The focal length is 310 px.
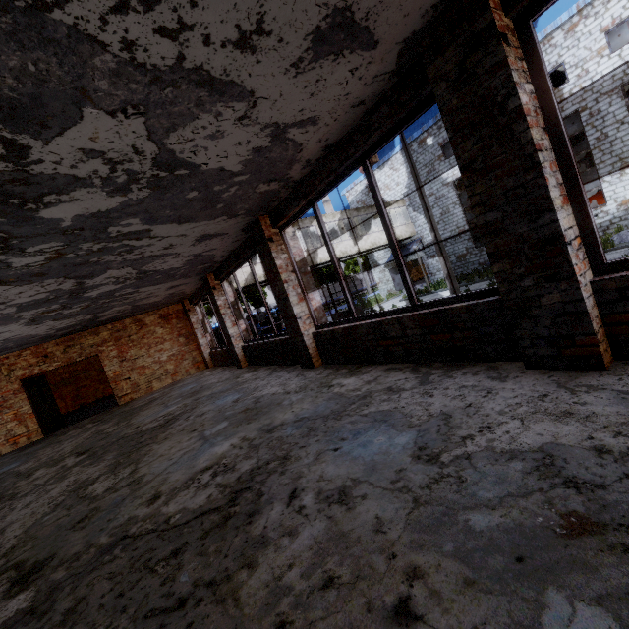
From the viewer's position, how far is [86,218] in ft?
12.5

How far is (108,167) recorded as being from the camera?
3.02 m

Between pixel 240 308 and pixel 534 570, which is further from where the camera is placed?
pixel 240 308

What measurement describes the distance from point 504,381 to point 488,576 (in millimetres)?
1983

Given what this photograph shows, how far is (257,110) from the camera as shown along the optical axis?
9.80 feet

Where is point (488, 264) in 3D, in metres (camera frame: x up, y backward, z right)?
(3.34, -21.16, 11.74)

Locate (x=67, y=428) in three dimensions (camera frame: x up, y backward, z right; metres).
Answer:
(-4.10, -11.36, -8.93)

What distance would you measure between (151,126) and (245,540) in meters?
3.30

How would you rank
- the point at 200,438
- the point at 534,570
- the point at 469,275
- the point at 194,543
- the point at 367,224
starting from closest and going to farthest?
1. the point at 534,570
2. the point at 194,543
3. the point at 200,438
4. the point at 469,275
5. the point at 367,224

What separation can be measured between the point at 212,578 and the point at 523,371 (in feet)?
9.89

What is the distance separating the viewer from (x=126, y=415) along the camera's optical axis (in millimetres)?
9297

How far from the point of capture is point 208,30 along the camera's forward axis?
2027 mm

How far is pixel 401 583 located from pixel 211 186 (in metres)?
4.37

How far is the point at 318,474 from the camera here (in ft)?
8.38

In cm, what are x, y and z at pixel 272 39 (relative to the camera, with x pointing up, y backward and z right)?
(198, -227, -30)

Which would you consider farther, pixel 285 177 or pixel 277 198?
pixel 277 198

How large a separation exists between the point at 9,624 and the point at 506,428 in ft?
12.1

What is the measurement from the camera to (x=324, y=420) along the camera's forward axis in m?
3.59

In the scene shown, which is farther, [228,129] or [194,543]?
[228,129]

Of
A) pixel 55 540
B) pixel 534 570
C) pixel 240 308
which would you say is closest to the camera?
pixel 534 570

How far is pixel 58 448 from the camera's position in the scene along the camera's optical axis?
26.0ft

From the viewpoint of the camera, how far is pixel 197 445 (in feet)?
14.2

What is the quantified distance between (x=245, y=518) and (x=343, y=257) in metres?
20.8
